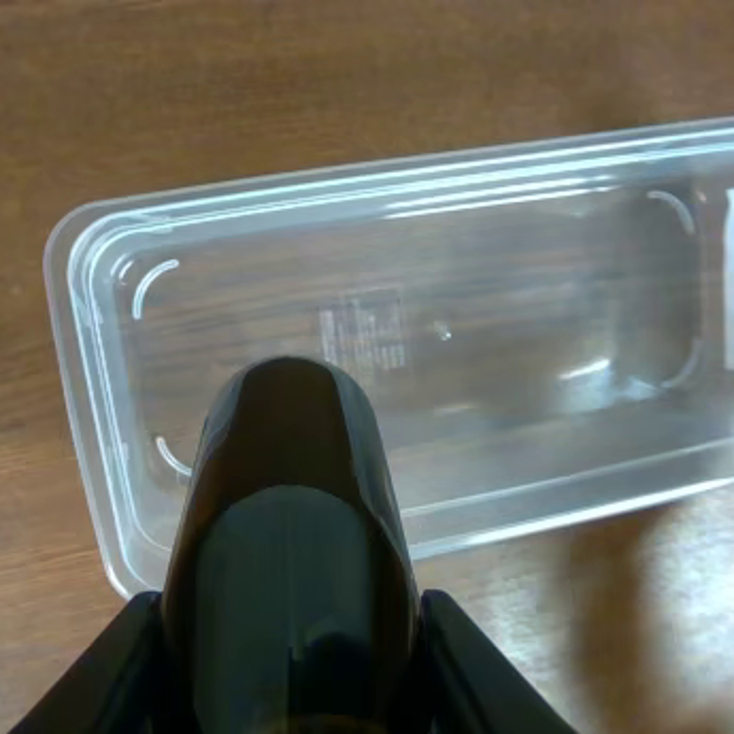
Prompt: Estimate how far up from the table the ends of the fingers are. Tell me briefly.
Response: I'd estimate 230 millimetres.

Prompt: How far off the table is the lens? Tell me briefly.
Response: It's 319 millimetres up.

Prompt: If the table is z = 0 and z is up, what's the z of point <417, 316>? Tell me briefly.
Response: Its height is 0 millimetres.

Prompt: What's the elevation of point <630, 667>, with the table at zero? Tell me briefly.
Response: It's 0 millimetres up.

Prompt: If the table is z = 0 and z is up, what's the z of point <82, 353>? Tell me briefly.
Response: Its height is 97 millimetres.

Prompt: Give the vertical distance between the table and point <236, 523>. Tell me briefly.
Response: Its height is 240 millimetres.

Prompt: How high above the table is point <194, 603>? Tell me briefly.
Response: Its height is 244 millimetres.

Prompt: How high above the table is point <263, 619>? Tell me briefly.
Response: It's 248 millimetres up.

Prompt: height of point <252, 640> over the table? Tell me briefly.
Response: Its height is 249 millimetres.

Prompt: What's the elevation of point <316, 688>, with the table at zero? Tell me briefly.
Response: It's 253 millimetres up.

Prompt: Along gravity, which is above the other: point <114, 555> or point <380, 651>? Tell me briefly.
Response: Point <380, 651> is higher.

